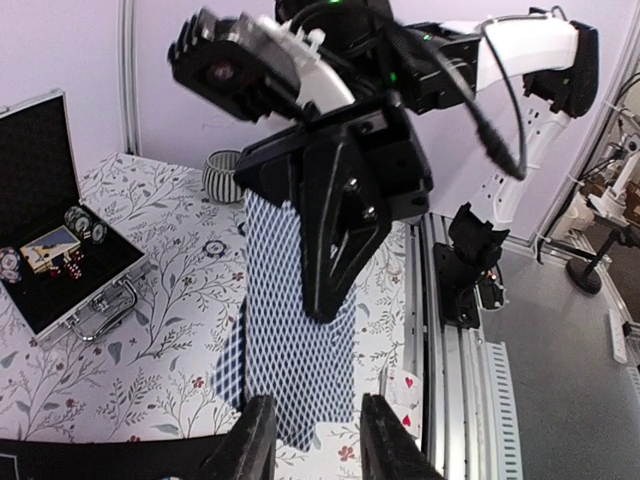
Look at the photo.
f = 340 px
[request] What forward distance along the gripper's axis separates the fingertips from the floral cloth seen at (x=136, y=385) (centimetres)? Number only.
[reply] 16.0
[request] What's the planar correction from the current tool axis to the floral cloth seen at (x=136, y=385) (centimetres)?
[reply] left: 20.9; down: 21.0
